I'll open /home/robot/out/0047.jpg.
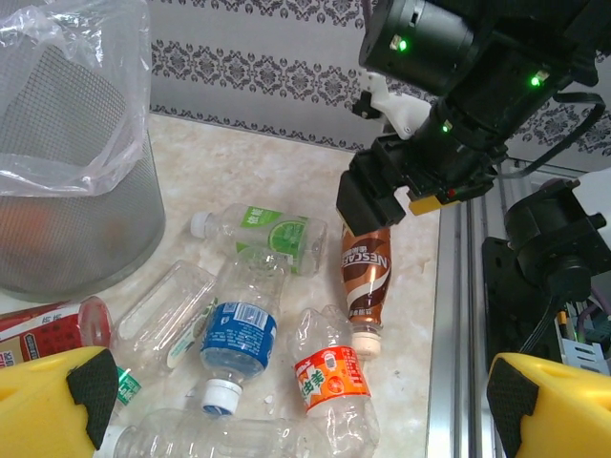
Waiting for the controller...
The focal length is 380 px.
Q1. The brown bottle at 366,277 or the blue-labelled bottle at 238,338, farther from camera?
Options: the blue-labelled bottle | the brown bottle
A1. the brown bottle

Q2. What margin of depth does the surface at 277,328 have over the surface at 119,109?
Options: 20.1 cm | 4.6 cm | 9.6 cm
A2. 9.6 cm

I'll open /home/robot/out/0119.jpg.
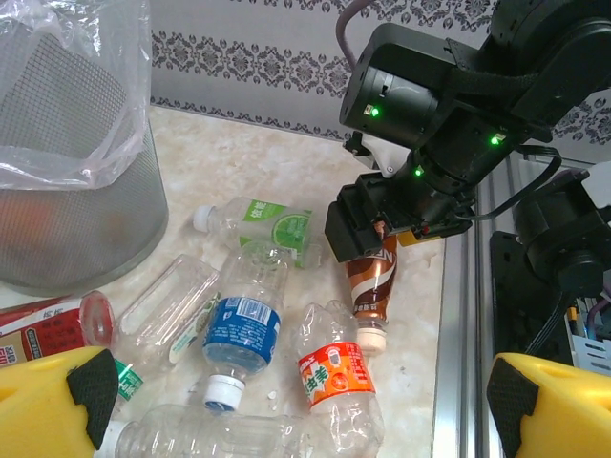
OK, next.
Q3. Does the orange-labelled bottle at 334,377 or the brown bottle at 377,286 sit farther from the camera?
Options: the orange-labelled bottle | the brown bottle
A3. the brown bottle

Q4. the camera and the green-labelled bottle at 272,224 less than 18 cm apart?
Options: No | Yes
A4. No

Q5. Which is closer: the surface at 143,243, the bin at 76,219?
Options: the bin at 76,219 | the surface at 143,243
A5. the bin at 76,219

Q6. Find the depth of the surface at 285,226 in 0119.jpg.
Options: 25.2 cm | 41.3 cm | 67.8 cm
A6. 41.3 cm

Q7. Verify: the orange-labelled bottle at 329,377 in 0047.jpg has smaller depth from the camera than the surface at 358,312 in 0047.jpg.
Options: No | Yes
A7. Yes

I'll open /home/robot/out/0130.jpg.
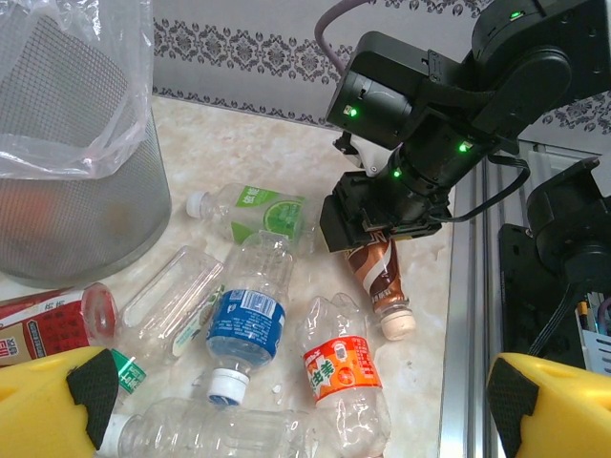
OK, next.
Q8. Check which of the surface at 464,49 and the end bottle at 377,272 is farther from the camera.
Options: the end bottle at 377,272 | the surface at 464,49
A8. the surface at 464,49

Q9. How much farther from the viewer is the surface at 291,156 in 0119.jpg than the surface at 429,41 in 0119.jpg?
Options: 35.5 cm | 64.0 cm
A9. 35.5 cm

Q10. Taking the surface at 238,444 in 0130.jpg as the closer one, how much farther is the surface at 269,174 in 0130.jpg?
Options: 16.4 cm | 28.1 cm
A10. 28.1 cm

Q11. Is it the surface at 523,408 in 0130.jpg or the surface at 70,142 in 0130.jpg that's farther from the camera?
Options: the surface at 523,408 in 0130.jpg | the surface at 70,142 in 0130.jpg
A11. the surface at 70,142 in 0130.jpg

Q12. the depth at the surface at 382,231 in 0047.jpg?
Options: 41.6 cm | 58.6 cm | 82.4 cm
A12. 41.6 cm

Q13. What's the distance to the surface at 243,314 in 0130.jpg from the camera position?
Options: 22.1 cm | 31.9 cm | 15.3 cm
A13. 31.9 cm

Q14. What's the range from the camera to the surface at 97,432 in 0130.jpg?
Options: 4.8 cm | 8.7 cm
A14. 8.7 cm

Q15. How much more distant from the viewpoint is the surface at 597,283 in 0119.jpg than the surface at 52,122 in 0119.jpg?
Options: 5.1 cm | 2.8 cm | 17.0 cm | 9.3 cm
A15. 5.1 cm

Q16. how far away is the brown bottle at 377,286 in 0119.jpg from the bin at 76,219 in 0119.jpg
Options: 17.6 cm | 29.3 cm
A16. 29.3 cm

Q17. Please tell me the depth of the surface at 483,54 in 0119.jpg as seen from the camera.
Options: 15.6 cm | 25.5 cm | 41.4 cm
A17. 25.5 cm

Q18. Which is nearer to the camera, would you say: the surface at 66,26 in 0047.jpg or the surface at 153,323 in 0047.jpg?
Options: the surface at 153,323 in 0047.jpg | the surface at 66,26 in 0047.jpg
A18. the surface at 66,26 in 0047.jpg

